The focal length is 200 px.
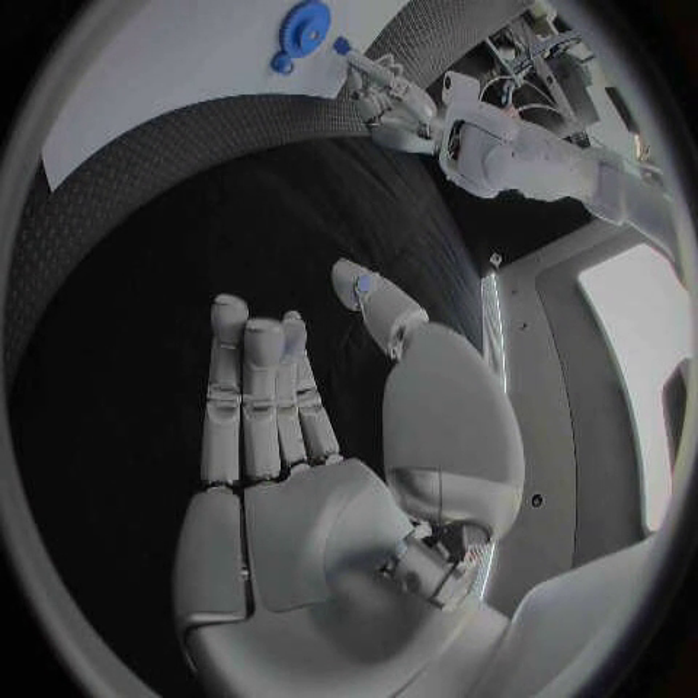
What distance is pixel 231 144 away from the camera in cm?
18.3

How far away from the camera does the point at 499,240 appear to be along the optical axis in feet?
7.098

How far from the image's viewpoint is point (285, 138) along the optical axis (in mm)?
259

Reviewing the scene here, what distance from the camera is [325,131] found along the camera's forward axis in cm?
32.1

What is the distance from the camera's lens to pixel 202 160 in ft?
0.541
